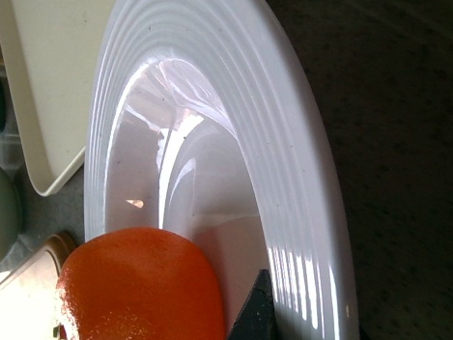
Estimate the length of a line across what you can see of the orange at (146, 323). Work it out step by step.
Real size ~ 5.5 cm
Endpoints: (61, 333), (222, 316)
Apparent size = sqrt((222 - 61)**2 + (333 - 316)**2) = 162 px
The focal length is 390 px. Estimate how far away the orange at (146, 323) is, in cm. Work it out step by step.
Depth = focal length * real size / apparent size = 390 * 5.5 / 162 = 13.2 cm
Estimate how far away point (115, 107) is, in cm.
16.8
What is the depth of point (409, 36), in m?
0.11
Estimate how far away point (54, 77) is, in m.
0.32
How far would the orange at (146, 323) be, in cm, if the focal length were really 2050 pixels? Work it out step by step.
Depth = focal length * real size / apparent size = 2050 * 5.5 / 162 = 69.6 cm
